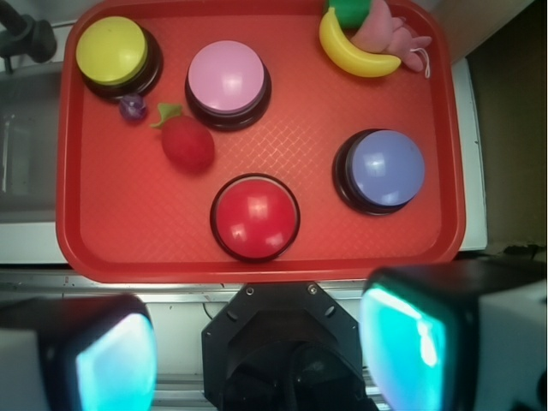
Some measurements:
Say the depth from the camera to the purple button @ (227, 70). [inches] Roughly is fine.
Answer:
10 inches.
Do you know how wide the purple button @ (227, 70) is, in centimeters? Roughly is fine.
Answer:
7 centimeters.
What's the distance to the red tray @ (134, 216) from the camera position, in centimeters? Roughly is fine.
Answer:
29 centimeters.
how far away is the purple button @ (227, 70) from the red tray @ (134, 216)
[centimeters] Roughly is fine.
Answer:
17 centimeters.
